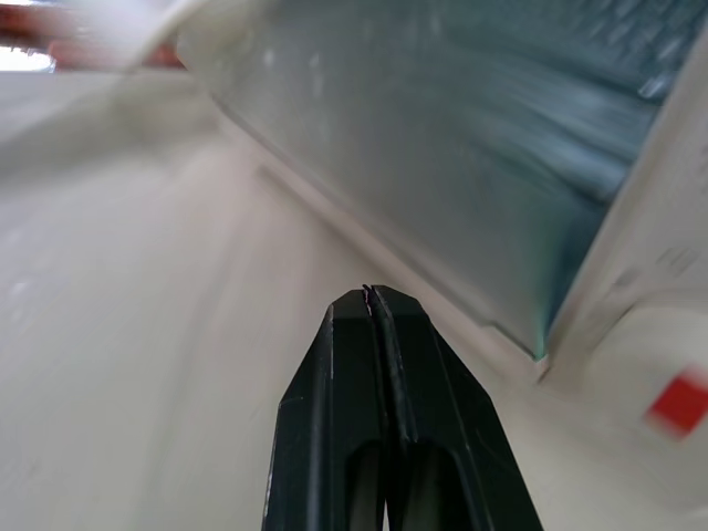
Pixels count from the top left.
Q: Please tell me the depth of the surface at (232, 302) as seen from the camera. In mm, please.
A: 239 millimetres.
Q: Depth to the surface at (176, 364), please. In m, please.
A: 0.213 metres.
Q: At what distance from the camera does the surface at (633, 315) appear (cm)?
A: 12.2 centimetres.
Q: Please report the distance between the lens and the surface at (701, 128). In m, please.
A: 0.080 metres.
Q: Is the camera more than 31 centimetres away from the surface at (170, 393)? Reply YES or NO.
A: NO.
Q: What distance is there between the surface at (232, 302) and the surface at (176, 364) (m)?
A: 0.044 metres.
